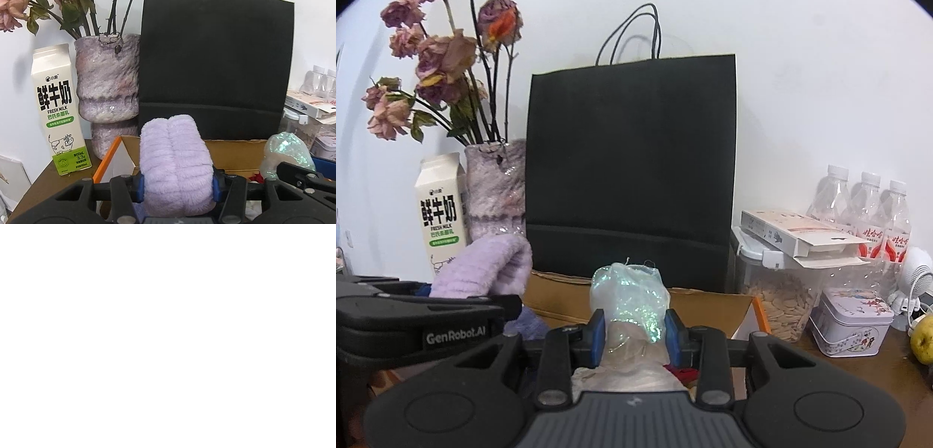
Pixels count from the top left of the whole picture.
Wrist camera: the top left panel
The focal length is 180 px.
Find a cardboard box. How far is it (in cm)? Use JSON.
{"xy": [236, 154], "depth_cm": 30.6}
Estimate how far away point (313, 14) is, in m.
0.292
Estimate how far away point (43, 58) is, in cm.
21.4
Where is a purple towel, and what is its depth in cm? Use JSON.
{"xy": [176, 166], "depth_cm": 11.6}
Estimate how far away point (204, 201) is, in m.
0.110
